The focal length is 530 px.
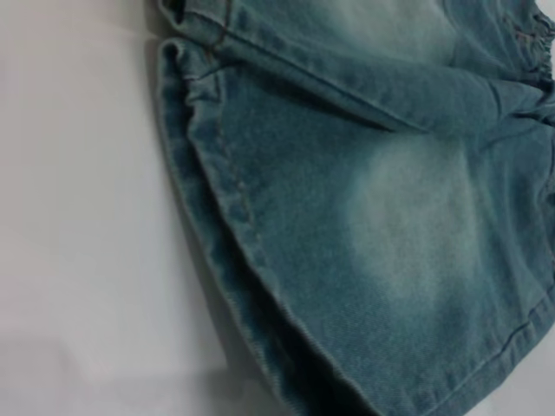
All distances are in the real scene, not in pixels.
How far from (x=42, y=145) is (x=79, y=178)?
0.046 ft

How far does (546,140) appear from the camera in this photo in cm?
47.7

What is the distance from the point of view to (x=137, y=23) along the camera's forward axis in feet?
0.613

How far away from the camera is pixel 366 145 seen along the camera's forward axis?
27.0 centimetres

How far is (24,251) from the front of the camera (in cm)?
14.5

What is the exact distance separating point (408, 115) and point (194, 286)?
0.150 meters

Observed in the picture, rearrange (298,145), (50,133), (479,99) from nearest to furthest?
(50,133) → (298,145) → (479,99)

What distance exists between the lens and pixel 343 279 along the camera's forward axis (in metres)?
0.239

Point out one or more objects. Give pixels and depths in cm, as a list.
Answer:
- hems (227, 192): 19.4 cm

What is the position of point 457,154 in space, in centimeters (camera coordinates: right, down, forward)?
(12.2, -3.6, 35.0)

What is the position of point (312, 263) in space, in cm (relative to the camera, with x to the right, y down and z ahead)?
(1.7, 2.3, 22.3)

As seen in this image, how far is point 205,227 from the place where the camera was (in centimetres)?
18.7

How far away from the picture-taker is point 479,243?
1.154 ft

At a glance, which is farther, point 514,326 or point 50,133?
point 514,326

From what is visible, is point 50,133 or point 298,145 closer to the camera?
point 50,133

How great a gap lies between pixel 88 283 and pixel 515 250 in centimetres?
33.5

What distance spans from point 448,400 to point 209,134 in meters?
0.198

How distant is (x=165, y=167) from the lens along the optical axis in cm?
18.4
